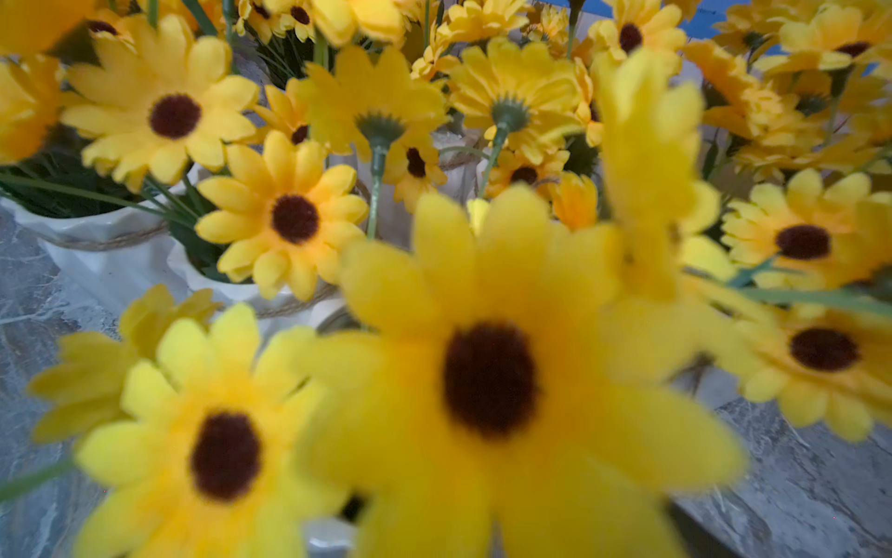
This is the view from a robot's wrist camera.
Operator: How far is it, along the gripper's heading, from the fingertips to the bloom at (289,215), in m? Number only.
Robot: 0.031
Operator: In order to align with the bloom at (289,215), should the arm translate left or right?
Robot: left
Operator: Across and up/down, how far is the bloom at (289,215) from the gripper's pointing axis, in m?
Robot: left 0.044 / up 0.060
